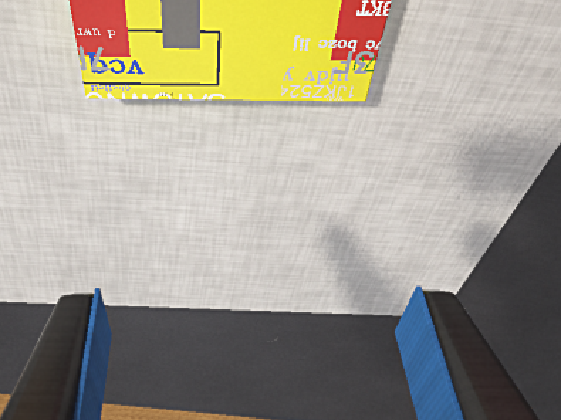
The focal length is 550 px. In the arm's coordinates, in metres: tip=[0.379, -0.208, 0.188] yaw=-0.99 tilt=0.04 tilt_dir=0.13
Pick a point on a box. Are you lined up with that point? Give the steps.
Box: at (227, 10)
Where the gripper would land: (229, 32)
Error right in the picture ≈ -0.002 m
Error up in the picture ≈ 0.008 m
Picture right, in the arm's axes = (cos(yaw), sin(yaw)) = (cos(-0.99), sin(-0.99)) = (0.549, -0.836)
Picture up, in the arm's axes = (-sin(yaw), cos(yaw)) = (0.836, 0.549)
Move = error right × picture right + error up × picture up = -0.002 × (0.549, -0.836) + 0.008 × (0.836, 0.549) = (0.006, 0.006) m
Target = tip + move = (0.379, -0.208) + (0.006, 0.006) = (0.385, -0.202) m
Distance to move = √(0.006² + 0.006²) = 0.008 m
Lined up (within 0.02 m)? 0.008 < 0.02, so yes
